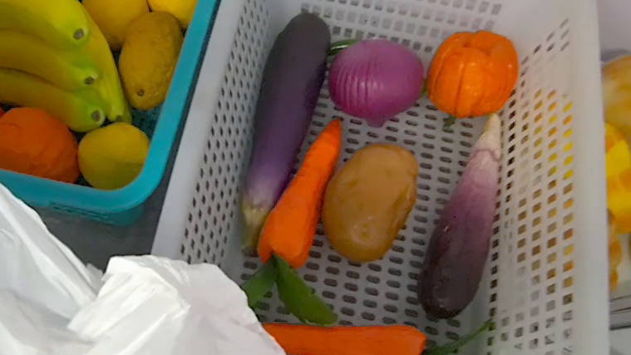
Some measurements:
(1) Planning a pinch grasp on the brown potato at pixel (367, 205): how wide is it? (Unit: inches)
Solution: approximately 2.3 inches
(2) The brown potato at pixel (367, 205) — real length? (Unit: inches)
Solution: approximately 3.4 inches
(3) The brown potato at pixel (367, 205) to the orange carrot at pixel (295, 215), how far? (Unit: inches)
Solution: approximately 2.0 inches
(4) From this photo, how wide is the purple onion at pixel (378, 77)? (Unit: inches)
Solution: approximately 2.8 inches
